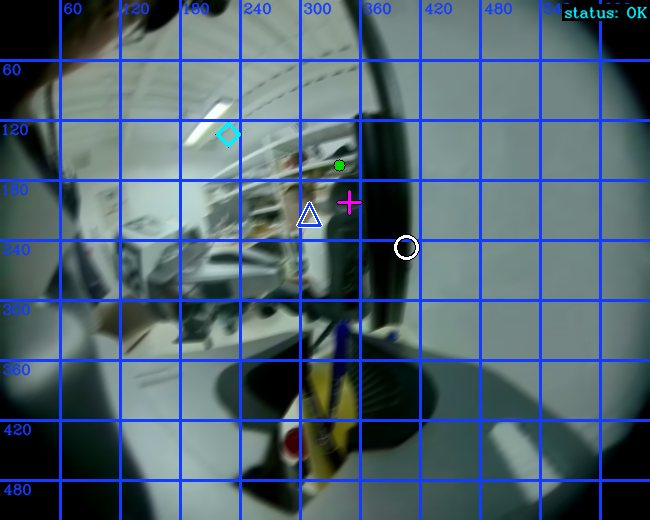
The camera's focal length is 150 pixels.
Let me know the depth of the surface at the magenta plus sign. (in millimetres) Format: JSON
{"result_mm": 664}
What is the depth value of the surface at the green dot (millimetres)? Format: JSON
{"result_mm": 1669}
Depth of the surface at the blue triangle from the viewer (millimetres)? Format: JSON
{"result_mm": 896}
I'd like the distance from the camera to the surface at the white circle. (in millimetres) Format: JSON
{"result_mm": 108}
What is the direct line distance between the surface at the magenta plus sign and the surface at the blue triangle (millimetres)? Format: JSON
{"result_mm": 314}
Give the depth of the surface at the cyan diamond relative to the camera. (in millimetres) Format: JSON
{"result_mm": 2210}
